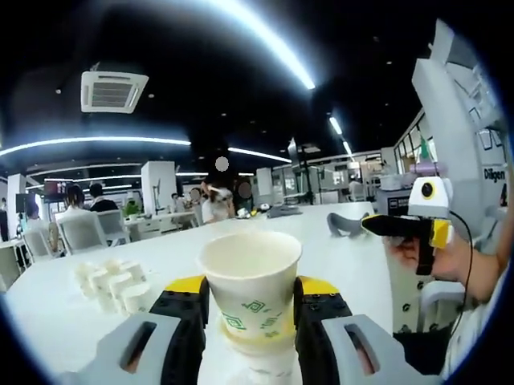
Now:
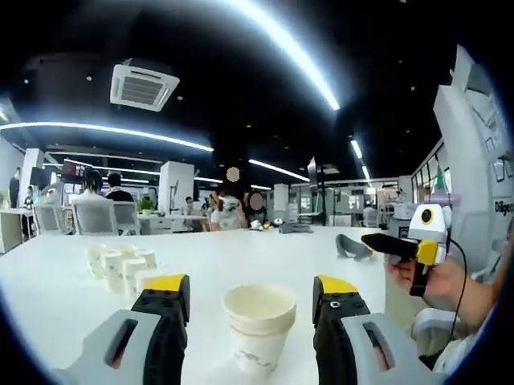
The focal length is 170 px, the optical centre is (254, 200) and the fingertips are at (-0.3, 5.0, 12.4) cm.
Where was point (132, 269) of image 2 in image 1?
[118, 287]
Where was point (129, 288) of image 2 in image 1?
[120, 307]
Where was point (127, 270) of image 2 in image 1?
[114, 289]
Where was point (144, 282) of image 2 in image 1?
[132, 301]
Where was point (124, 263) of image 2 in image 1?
[110, 281]
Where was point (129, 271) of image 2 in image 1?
[116, 289]
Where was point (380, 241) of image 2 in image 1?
[382, 223]
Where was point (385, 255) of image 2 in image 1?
[388, 237]
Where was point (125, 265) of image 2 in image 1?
[112, 284]
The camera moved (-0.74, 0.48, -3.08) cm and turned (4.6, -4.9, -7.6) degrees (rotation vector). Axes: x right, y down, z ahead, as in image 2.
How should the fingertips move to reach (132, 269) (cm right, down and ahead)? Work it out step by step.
In image 1: (118, 287)
Lens distortion: too large to triangulate
Estimated depth ≈ 22.6 cm
Right of the camera ≈ -21.8 cm
Down from the camera ≈ 12.3 cm
Offset = (right, down, depth) - fingertips = (-21.8, 12.3, 22.6) - (-0.3, 5.0, 12.4) = (-21.5, 7.3, 10.2) cm
Between the fingers? no
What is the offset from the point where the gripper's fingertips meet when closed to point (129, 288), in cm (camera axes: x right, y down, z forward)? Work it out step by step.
In image 1: (120, 307)
Lens distortion: too large to triangulate
Estimated depth ≈ 21.5 cm
Right of the camera ≈ -22.7 cm
Down from the camera ≈ 15.9 cm
Offset = (right, down, depth) - fingertips = (-22.7, 15.9, 21.5) - (-0.3, 5.0, 12.4) = (-22.4, 10.9, 9.1) cm
Between the fingers? no
